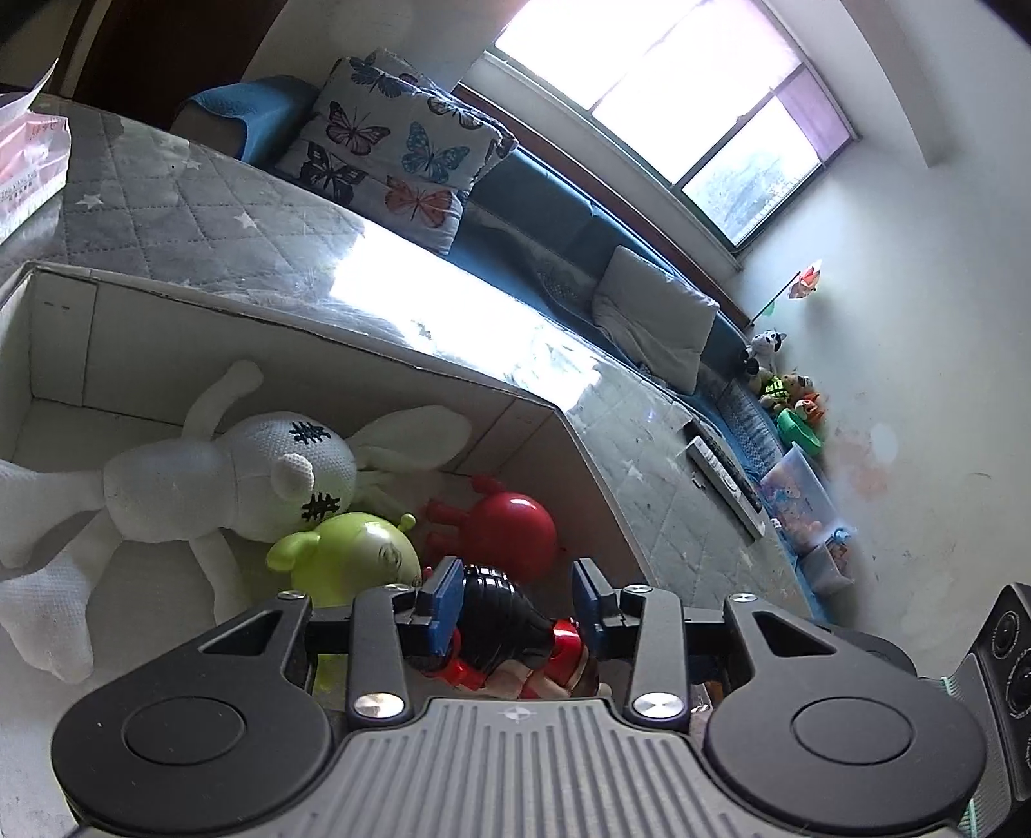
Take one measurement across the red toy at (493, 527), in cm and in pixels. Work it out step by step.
True size ≈ 6.8 cm
Edge pixels: (425, 507), (559, 546)
Size in pixels = √((559 - 425)² + (546 - 507)²) = 140 px
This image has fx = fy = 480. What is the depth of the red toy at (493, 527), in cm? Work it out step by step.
Distance = focal length · true size / size in pixels = 480 · 6.8 / 140 = 23.3 cm
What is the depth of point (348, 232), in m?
0.395
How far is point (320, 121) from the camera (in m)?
1.096
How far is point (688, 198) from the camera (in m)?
2.480
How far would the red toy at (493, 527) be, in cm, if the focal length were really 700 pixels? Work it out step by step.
Distance = focal length · true size / size in pixels = 700 · 6.8 / 140 = 34.0 cm
